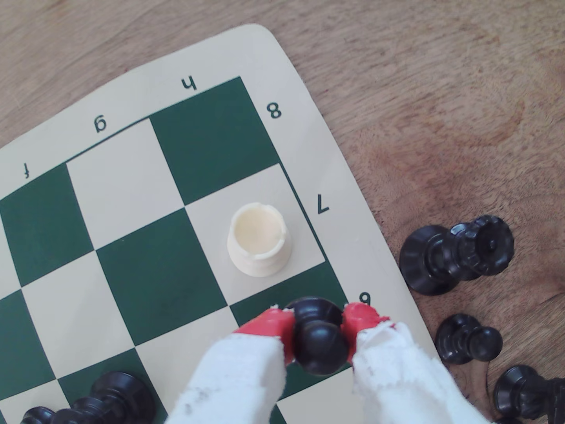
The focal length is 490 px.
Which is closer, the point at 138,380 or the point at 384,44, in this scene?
the point at 138,380

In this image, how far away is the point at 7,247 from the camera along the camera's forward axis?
0.533 ft

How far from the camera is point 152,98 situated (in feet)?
0.569

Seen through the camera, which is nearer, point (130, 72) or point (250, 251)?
point (250, 251)

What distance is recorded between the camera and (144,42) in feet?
0.588

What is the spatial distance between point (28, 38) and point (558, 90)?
0.246 m

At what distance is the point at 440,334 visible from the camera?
0.160 metres

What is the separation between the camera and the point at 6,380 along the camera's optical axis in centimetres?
15.2

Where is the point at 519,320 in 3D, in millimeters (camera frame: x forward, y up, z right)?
(164, -42, 91)

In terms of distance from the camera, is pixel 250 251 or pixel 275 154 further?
pixel 275 154

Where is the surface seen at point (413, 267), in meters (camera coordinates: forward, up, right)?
(0.162, -0.019, 0.045)

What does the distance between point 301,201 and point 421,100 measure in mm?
63

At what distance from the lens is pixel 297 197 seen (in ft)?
0.554

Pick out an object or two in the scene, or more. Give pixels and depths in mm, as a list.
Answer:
- black pawn (319, 338): 111 mm

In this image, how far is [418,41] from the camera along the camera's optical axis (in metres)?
0.183

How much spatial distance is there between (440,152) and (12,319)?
0.179 meters

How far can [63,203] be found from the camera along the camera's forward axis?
6.54 inches

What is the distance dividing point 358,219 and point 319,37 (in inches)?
2.93
